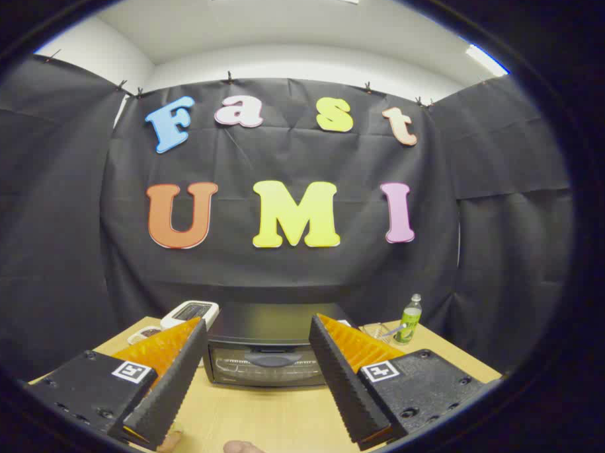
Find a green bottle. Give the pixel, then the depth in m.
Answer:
(409,320), 0.553 m

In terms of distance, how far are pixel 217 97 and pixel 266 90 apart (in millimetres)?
286

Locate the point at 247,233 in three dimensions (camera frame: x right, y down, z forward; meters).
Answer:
(-0.212, 0.030, 0.820)

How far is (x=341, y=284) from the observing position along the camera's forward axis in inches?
33.45

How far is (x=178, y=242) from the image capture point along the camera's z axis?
0.743m

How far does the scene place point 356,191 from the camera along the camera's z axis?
3.177ft

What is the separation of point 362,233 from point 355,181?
0.284m

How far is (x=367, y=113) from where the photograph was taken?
1.094m

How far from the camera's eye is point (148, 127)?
2.684 ft

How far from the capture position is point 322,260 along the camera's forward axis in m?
0.855

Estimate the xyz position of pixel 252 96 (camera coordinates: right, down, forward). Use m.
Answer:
(-0.235, -0.844, 0.984)

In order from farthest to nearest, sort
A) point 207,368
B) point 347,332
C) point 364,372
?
point 207,368 → point 347,332 → point 364,372

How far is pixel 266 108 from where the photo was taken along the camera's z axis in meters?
0.978

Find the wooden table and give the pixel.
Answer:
[262,419]

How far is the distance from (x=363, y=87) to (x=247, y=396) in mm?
1833

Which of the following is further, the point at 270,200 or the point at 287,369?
the point at 270,200

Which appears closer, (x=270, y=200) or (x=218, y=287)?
(x=218, y=287)

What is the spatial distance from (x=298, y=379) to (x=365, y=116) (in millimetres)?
1389

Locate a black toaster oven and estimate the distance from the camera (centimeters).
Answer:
(265, 350), 33.6 centimeters

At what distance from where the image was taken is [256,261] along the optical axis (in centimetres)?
80.1
